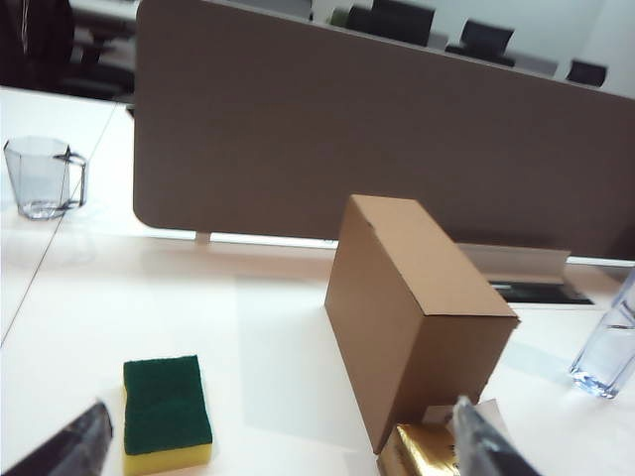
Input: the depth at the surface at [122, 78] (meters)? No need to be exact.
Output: 2.71 meters
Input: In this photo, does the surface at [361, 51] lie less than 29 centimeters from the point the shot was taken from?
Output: no
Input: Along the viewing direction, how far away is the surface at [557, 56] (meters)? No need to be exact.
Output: 3.37 meters
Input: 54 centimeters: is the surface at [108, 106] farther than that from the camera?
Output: yes
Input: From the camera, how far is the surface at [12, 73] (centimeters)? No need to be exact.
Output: 215 centimeters
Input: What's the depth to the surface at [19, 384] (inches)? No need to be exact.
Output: 16 inches
